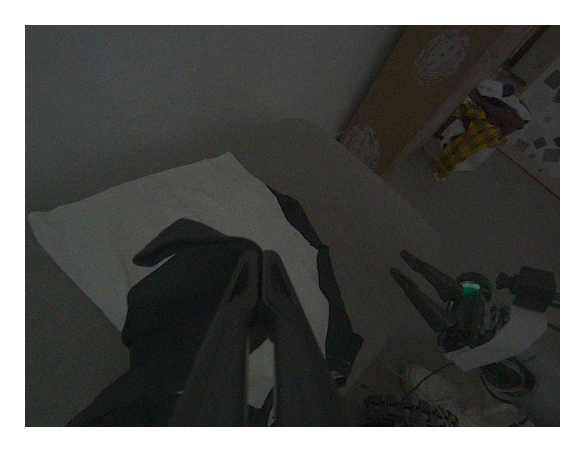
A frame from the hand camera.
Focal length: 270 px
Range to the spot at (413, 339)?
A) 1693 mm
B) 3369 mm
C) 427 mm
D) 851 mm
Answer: D)
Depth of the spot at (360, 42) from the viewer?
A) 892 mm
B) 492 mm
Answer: A)
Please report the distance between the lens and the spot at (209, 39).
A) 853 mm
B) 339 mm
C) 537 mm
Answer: C)
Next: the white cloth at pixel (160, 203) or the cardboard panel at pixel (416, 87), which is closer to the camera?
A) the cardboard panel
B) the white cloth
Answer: B)
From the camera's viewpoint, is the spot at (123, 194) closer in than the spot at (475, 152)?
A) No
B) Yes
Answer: B)
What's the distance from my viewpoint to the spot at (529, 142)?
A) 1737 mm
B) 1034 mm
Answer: A)
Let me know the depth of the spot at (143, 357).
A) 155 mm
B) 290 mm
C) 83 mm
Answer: B)
